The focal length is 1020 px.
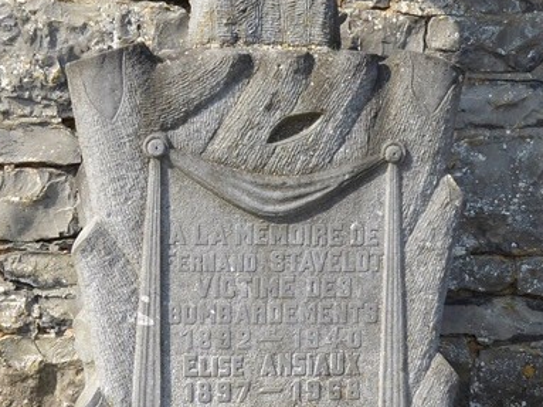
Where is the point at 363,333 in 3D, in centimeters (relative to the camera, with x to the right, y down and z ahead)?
(24, 33, 261)

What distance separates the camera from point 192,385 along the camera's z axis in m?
2.53

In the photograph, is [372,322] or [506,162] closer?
[372,322]

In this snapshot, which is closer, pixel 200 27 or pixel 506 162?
pixel 200 27

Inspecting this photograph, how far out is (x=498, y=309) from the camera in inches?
141

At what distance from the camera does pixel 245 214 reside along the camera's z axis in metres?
2.53

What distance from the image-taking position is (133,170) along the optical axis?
2478 millimetres

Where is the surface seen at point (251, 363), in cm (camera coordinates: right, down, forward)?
(-5, 40, 255)

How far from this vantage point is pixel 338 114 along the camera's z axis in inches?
100.0

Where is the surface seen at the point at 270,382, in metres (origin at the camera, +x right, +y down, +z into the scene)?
(0.00, 0.45, 2.56)

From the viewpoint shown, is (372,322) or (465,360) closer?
(372,322)

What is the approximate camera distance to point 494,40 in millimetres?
3474

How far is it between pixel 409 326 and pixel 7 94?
4.98ft

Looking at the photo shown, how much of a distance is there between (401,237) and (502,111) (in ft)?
3.60

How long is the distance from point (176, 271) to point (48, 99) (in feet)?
3.43

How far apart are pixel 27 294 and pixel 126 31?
35.9 inches

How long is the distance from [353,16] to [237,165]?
109 centimetres

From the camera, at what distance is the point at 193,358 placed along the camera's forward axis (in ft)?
8.30

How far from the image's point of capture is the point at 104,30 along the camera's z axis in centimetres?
330

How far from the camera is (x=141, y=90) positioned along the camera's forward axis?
246cm

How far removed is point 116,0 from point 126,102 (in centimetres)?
96
